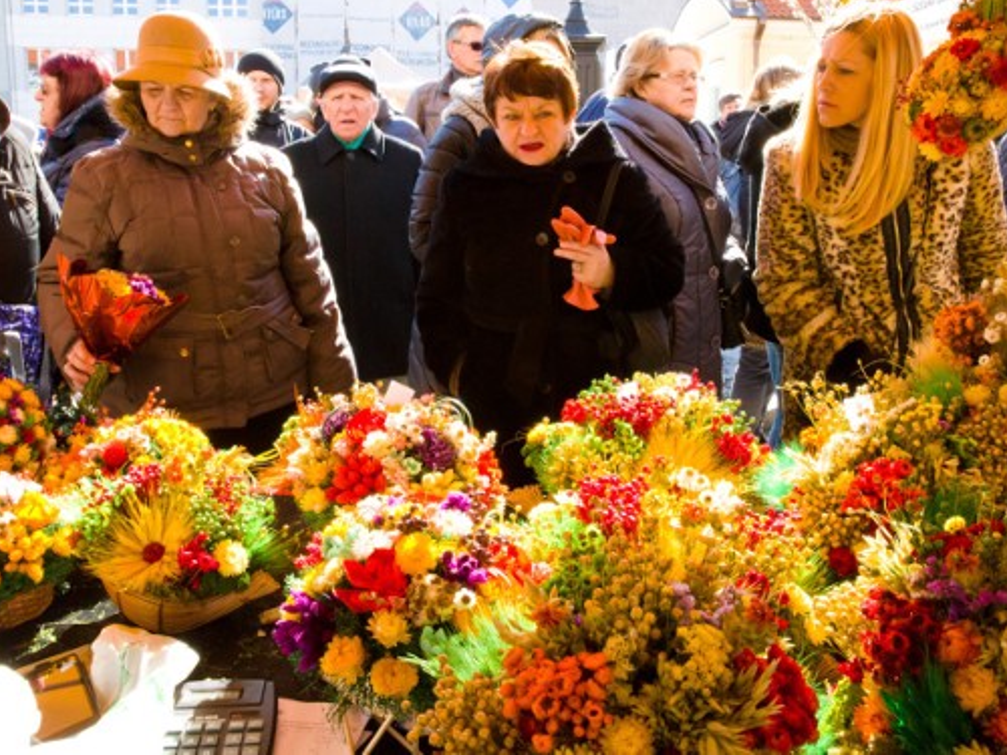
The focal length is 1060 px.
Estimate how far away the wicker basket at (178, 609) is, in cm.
182.3
